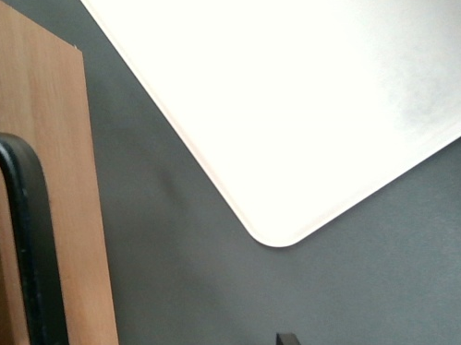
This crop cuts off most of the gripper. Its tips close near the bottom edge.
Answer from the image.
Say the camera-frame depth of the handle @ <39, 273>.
4.5 in

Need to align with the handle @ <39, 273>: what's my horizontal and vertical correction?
1.5 in left, 1.6 in up

